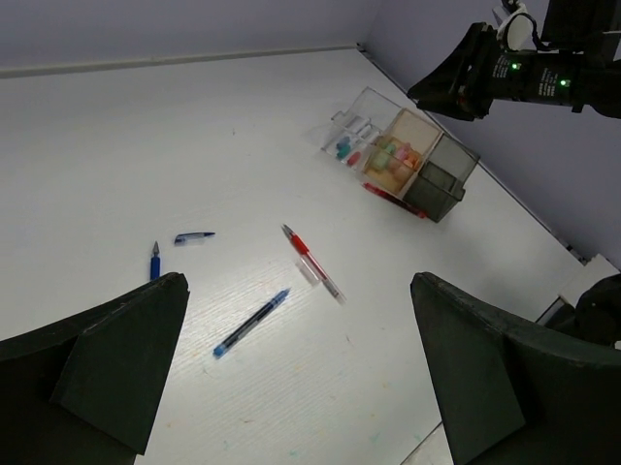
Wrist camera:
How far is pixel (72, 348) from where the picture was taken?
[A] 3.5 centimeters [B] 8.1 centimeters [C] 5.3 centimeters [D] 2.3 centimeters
B
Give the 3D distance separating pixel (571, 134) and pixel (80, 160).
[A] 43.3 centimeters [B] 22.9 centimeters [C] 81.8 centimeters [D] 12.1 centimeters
C
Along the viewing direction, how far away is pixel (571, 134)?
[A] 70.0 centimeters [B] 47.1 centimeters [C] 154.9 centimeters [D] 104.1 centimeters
A
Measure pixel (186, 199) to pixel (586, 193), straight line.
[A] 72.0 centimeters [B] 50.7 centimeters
A
